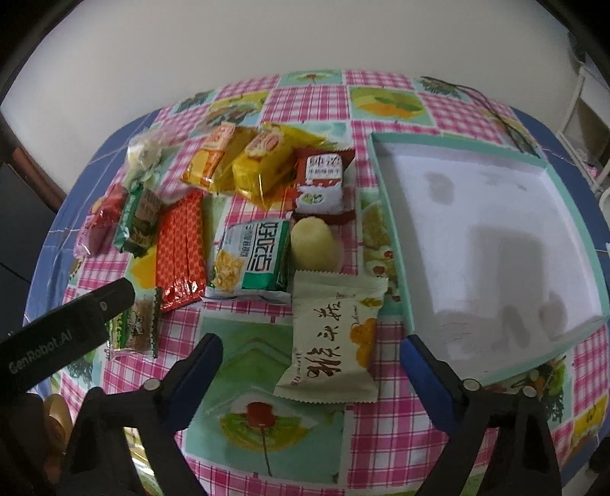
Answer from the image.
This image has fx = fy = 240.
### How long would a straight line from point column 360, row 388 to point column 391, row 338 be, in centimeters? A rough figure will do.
roughly 4 cm

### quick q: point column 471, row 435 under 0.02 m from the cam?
Nope.

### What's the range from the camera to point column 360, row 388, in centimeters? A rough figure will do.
About 13 cm from the camera.

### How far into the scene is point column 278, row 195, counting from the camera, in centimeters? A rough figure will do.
I'd estimate 21 cm.

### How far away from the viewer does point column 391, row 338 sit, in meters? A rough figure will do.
Roughly 0.15 m.

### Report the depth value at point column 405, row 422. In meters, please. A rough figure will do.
It's about 0.12 m away.

